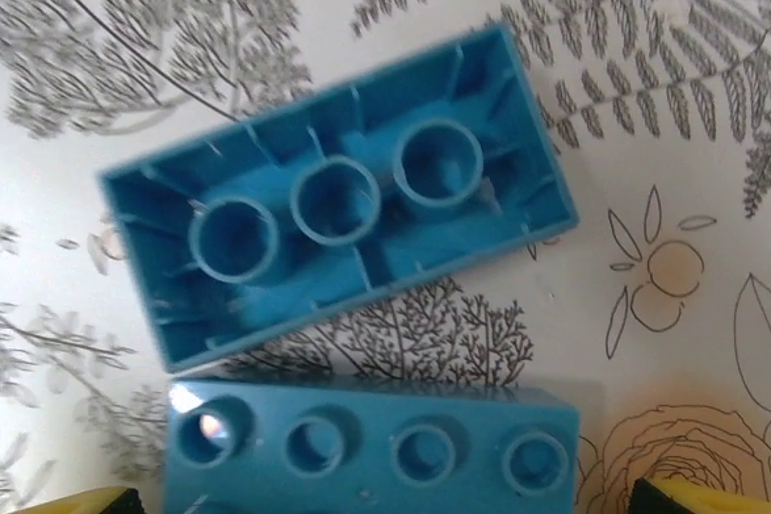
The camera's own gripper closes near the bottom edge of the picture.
What lateral correction lines the TCP up with the studs-up blue brick located at <371, 489>? (Unit: cm) Answer in a sentence.
Answer: The left/right displacement of the studs-up blue brick located at <371, 489> relative to the tool tip is 0.3 cm left.
What's the left-right separation from the fingertips to the upturned blue brick located at <336, 221>? (Unit: cm) Answer in a sentence.
Answer: The left/right gap between the gripper fingers and the upturned blue brick located at <336, 221> measures 0.9 cm left.
How far in front of the tool tip does the upturned blue brick located at <336, 221> sit along the approach axis, ignoring sideways offset? (Unit: cm) Answer in a sentence.
Answer: Looking down the gripper's axis, the fingertips are behind the upturned blue brick located at <336, 221> by 2.0 cm.
Point the gripper at the studs-up blue brick located at <371, 489>: going by the camera picture, up or down? Answer in a sentence.
Answer: To line up on the studs-up blue brick located at <371, 489>, the camera view shows the gripper should go up.
